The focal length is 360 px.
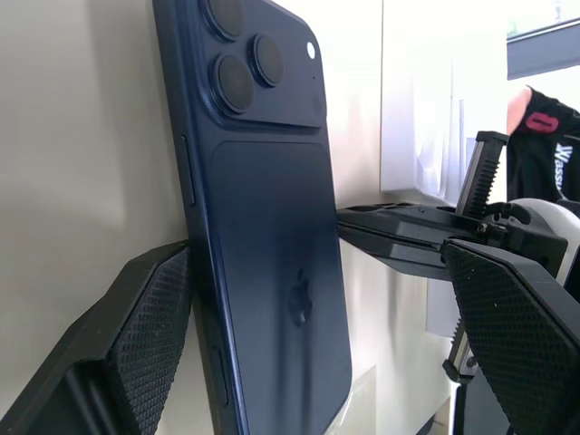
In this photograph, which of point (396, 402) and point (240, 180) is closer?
point (240, 180)

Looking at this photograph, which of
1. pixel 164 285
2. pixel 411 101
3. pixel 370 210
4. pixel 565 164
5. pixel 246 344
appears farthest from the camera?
pixel 565 164

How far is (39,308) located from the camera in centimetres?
7.5

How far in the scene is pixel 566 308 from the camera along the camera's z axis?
0.064 meters

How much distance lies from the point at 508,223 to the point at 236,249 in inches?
5.53

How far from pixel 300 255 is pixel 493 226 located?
0.344 feet

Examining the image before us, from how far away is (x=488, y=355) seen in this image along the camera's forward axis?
0.080 meters

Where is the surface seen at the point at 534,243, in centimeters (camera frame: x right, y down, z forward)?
(10.8, 1.1, 15.7)

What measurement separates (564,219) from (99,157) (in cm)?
19.6

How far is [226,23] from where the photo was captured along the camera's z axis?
0.091 metres

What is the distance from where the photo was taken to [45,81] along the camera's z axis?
0.075 meters

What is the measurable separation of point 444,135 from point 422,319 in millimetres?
143

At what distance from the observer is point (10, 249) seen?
2.79 inches

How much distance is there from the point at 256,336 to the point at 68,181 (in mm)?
61

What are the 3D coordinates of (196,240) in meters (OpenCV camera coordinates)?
(-0.024, 0.005, 0.089)

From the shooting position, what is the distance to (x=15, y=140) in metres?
0.071

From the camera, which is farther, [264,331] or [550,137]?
[550,137]

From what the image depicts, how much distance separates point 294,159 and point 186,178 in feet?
0.138

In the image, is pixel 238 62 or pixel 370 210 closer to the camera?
pixel 238 62

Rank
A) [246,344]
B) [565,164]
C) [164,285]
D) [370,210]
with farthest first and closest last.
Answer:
1. [565,164]
2. [370,210]
3. [246,344]
4. [164,285]

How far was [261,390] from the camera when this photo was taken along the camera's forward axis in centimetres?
10.0

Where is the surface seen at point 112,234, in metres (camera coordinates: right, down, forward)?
(-0.043, 0.004, 0.086)

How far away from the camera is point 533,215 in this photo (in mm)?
172
